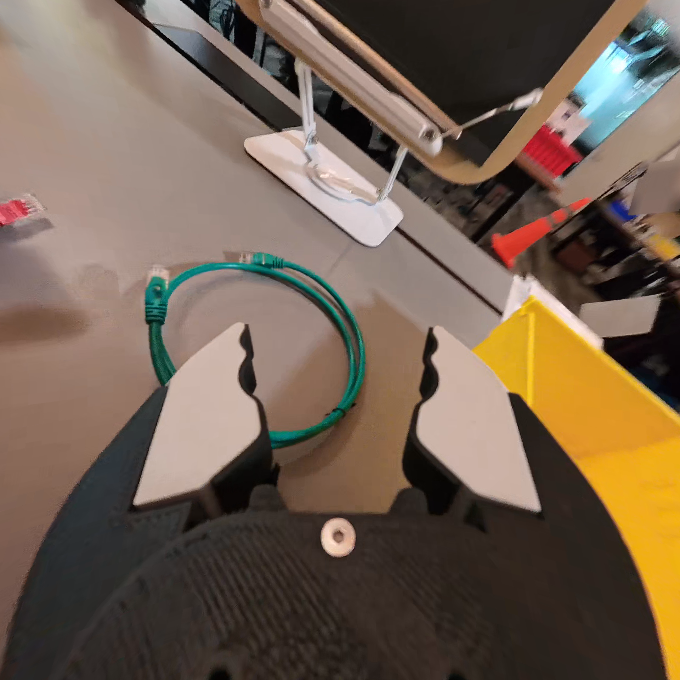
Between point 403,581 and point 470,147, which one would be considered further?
point 470,147

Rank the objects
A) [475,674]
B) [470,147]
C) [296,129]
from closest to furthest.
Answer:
1. [475,674]
2. [470,147]
3. [296,129]

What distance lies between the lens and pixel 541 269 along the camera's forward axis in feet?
10.37

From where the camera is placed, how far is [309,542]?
0.05 metres

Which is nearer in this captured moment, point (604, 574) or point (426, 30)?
point (604, 574)

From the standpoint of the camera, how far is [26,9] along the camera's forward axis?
324 mm

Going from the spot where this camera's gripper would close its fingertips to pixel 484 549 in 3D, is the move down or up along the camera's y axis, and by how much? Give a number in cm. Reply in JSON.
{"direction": "down", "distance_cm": 4.3}

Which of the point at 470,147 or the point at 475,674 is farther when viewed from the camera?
the point at 470,147

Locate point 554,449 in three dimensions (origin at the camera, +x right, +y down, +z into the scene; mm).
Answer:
(54, 28, 72)

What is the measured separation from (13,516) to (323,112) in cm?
315.5

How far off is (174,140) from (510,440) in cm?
41.8

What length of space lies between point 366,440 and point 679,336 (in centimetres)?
242.0

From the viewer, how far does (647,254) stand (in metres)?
3.35

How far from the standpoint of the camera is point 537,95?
0.803 feet

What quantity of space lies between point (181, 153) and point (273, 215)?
0.12 metres

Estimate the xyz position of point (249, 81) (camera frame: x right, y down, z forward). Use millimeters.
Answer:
(-156, -448, 495)

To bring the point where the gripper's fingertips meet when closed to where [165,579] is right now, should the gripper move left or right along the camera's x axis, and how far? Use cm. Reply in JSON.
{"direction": "left", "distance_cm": 2.7}

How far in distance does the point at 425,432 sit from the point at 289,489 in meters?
0.14

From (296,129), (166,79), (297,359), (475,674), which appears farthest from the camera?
(296,129)

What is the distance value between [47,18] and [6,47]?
106 millimetres

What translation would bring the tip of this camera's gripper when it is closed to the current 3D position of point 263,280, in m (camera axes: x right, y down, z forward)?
(-0.072, -0.049, 0.125)

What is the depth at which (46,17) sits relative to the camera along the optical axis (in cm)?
33.2

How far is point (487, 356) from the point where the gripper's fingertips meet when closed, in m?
0.20

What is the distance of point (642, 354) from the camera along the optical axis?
6.112ft

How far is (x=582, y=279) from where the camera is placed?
3724mm

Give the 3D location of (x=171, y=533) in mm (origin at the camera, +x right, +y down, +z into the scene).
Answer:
(-32, 36, 54)

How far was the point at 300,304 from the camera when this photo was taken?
0.28 m
